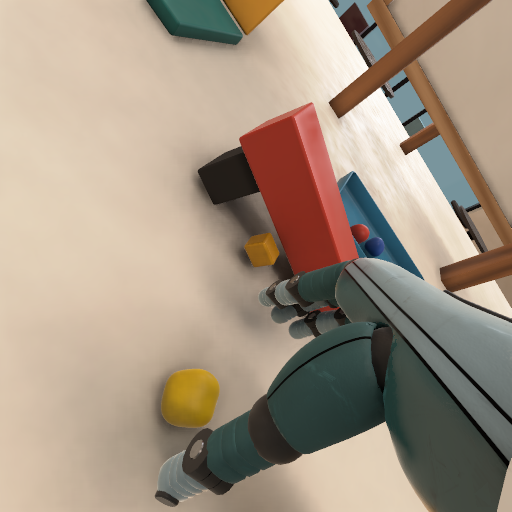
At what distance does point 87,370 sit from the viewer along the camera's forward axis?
0.135 m

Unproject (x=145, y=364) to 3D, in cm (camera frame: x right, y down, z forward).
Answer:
(-5.6, 5.5, 15.4)

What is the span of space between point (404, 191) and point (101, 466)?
896mm

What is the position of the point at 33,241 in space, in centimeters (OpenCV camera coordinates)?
(-10.3, -0.7, 14.1)

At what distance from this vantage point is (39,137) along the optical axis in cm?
16.3

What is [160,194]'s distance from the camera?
20.7cm

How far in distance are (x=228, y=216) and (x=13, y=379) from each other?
0.170m

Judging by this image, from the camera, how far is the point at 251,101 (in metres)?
0.370

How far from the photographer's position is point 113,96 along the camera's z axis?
0.212 m

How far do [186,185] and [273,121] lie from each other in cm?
7.8

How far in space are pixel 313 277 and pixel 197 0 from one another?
0.366 meters

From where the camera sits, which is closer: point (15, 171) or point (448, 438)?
point (448, 438)

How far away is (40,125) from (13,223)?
2.50 inches

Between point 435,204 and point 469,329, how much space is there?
1322mm

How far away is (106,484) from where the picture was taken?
12.4 cm

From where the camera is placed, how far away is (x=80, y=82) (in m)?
0.197

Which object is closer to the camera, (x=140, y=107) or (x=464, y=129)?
(x=140, y=107)

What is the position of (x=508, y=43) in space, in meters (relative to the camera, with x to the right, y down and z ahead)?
(0.590, -0.496, 0.709)

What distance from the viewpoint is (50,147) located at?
6.48 inches

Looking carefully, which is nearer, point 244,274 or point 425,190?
point 244,274

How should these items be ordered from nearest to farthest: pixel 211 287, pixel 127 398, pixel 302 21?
pixel 127 398 → pixel 211 287 → pixel 302 21

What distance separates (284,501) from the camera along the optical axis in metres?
0.179

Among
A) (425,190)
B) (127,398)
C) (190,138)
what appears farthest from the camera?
(425,190)
